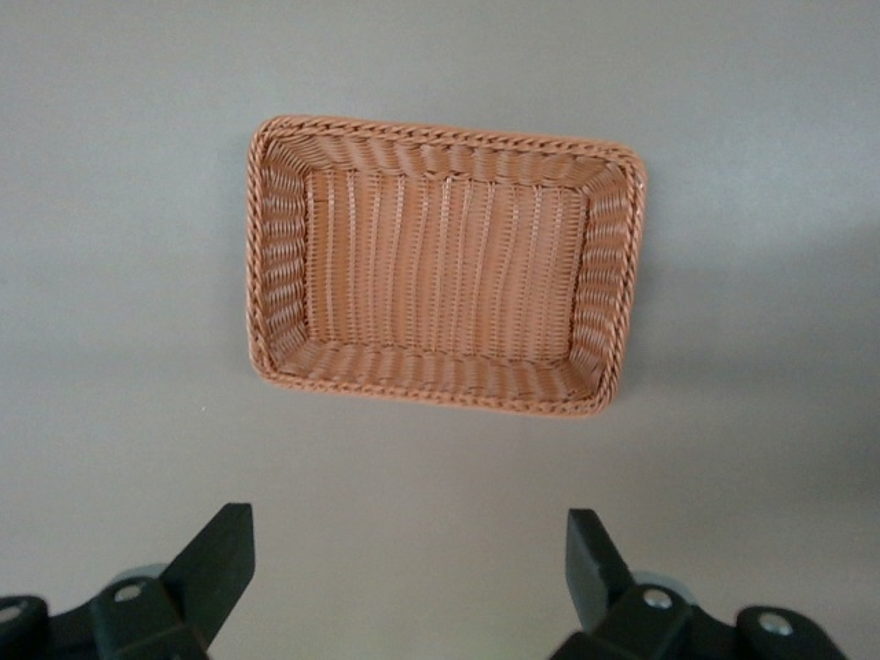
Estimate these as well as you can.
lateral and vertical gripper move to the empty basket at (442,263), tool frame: right 0.7 cm and up 10.1 cm
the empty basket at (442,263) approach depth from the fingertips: 36.8 cm
